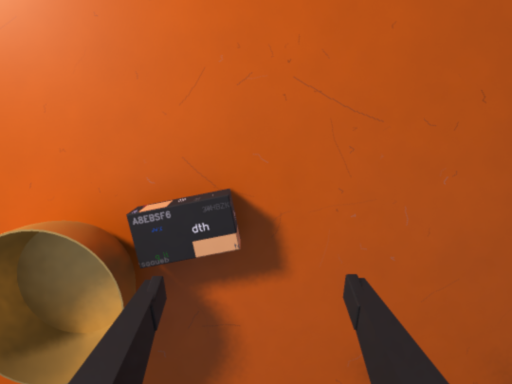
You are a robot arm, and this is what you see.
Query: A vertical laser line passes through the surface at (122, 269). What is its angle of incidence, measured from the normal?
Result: 84°
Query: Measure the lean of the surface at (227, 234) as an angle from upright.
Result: 90°
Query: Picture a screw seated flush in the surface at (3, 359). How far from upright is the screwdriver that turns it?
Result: 88°
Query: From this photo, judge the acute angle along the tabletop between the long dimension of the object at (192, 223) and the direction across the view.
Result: 11°
